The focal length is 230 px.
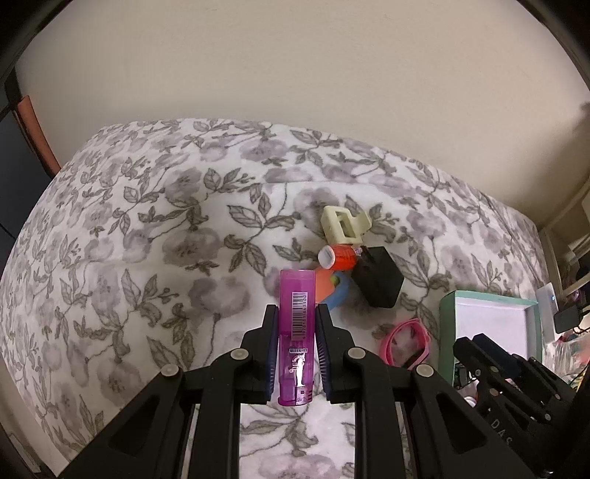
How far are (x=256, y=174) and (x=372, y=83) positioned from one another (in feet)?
0.821

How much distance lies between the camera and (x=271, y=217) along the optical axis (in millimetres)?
273

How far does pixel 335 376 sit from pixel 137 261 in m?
0.268

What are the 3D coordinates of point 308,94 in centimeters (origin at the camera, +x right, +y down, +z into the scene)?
(2.5, -27.9, 32.8)

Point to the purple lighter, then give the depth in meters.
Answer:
(297,291), 0.115 meters

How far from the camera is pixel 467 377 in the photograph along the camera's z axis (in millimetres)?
158

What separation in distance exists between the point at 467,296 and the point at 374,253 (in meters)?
0.142

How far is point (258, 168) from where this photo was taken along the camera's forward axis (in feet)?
1.031

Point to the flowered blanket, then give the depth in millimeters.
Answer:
(148, 240), 249 millimeters

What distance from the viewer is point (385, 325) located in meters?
0.216

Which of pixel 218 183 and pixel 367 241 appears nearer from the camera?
pixel 367 241

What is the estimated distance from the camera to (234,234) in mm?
259

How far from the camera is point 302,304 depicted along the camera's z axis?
113 mm

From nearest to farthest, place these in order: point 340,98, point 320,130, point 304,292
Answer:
point 304,292 → point 340,98 → point 320,130

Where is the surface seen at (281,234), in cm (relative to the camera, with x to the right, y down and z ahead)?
(-1.4, -2.1, 26.2)

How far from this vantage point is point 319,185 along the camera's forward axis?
0.285m

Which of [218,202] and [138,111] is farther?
[138,111]

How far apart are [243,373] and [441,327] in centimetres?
23.7

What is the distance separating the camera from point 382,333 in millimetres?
212
